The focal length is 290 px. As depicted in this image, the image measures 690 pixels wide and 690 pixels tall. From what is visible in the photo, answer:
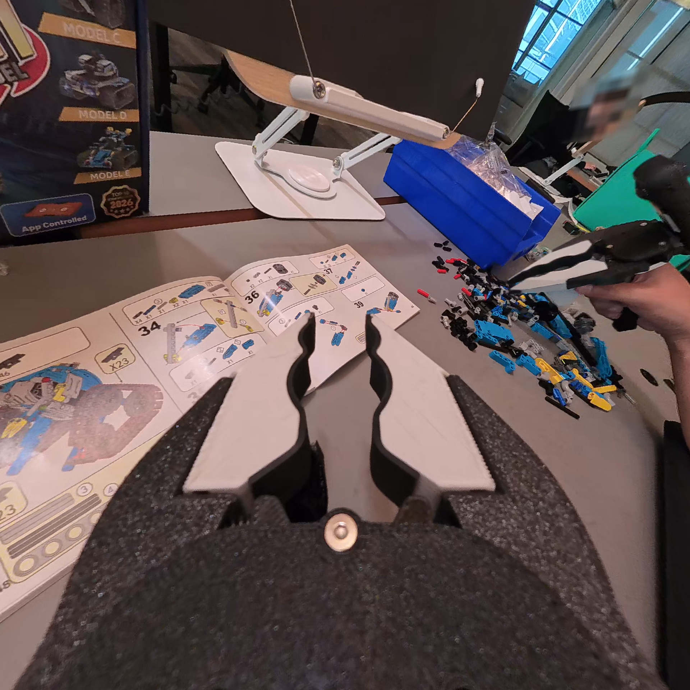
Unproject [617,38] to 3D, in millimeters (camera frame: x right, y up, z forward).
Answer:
(4357, 4896, 4621)

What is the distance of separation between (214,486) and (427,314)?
1.072ft

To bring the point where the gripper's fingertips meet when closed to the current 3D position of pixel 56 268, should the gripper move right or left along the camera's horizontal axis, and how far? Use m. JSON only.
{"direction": "left", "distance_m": 0.205}

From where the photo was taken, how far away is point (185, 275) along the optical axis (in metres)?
0.25

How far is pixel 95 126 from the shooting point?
0.19m

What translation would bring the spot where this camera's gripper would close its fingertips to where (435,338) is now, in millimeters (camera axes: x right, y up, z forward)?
(105, -7, 181)

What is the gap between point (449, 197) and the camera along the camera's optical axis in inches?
19.16

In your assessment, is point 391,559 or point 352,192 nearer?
point 391,559

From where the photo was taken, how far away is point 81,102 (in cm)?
17.6

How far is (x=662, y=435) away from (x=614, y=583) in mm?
293

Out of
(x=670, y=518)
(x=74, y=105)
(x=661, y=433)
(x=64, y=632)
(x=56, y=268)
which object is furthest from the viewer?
(x=661, y=433)

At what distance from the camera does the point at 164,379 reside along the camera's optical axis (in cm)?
18.0

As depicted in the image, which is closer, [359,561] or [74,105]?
[359,561]

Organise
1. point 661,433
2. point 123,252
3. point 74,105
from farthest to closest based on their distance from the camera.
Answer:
point 661,433 > point 123,252 > point 74,105

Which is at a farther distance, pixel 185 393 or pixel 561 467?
pixel 561 467

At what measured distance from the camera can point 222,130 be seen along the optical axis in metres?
1.82

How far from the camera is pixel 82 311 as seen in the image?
0.640 ft

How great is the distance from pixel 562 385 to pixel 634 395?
18.2 centimetres

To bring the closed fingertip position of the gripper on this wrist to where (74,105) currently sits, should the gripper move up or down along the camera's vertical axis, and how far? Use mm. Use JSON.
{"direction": "up", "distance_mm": 130}

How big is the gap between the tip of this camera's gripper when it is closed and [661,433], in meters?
0.53

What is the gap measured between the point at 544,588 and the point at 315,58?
0.34m

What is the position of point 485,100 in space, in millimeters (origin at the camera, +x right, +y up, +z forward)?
(191, 332, 393)

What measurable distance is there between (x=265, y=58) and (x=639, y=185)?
0.37m

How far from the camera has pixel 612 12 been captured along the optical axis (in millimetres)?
4490

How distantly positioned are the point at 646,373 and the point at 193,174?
777mm

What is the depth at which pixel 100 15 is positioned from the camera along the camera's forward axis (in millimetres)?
156

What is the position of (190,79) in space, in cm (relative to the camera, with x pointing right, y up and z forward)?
(-111.9, 192.2, 209.3)
